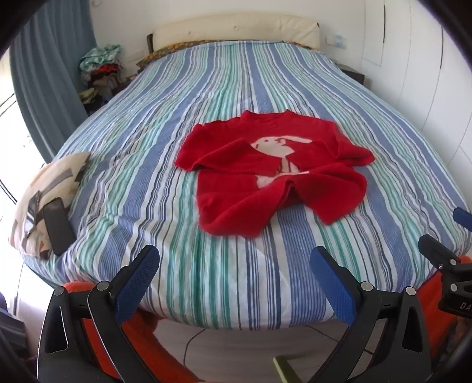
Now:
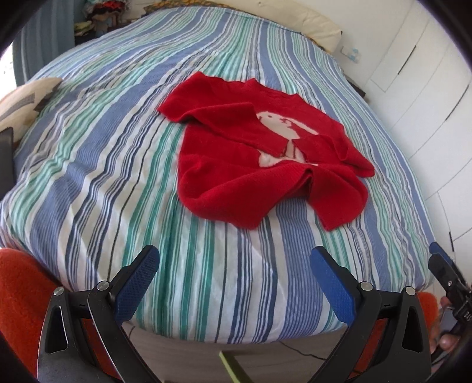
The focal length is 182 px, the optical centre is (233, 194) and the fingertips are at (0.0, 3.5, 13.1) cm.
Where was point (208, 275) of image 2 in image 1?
[225, 274]
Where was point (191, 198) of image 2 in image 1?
[207, 224]
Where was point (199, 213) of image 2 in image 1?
[214, 233]
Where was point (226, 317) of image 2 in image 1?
[243, 304]
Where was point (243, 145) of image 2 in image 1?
[243, 175]
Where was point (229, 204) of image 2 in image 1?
[233, 223]
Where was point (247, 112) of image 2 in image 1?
[242, 147]
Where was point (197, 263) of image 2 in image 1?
[217, 266]
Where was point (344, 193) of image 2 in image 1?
[338, 188]
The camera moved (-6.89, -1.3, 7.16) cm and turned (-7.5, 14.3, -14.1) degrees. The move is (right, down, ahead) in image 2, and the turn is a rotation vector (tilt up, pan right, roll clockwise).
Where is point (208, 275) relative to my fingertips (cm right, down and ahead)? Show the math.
Match in image 1: (225, 274)
Lens distortion: small
Corrected for the turn = (225, 274) rotated by (7.5, -14.3, 14.1) degrees = (163, 241)
Shift in x = 163 - 208 = -45 px
Pixels from centre = 163 - 233 = -70 px
Depth = (focal length * move right - pixels from centre * move ahead) / shift = (182 * (-6.89) - (-70) * 7.16) / (-45) = (-1253.98 - (-501.2)) / (-45) = -752.78 / (-45) = 16.7 cm
Right of the camera: about -2.5 cm
Down from the camera: about 8.0 cm
Offset = (right, down, depth) - fingertips = (-2.5, 8.0, 16.7) - (0.0, 3.5, 13.1) = (-2.5, 4.5, 3.6) cm
Would the fingertips close on that exact spot? no
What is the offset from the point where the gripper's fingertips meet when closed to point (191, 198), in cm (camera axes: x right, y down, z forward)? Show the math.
Match in image 1: (207, 224)
Lens distortion: small
Corrected for the turn = (207, 224) rotated by (7.5, -14.3, 14.1) degrees = (155, 188)
Shift in x = 155 - 191 = -36 px
Pixels from centre = 155 - 233 = -78 px
Depth = (focal length * move right - pixels from centre * move ahead) / shift = (182 * (-6.89) - (-78) * 7.16) / (-36) = (-1253.98 - (-558.48)) / (-36) = -695.5 / (-36) = 19.3 cm
Right of the camera = (x - centre x) * depth / focal length = (191 - 233) * 19.3 / 182 = -4.5 cm
Down from the camera = (y - centre y) * depth / focal length = (198 - 194) * 19.3 / 182 = 0.4 cm
Offset = (right, down, depth) - fingertips = (-4.5, 0.4, 19.3) - (0.0, 3.5, 13.1) = (-4.5, -3.1, 6.2) cm
Would the fingertips close on that exact spot? no
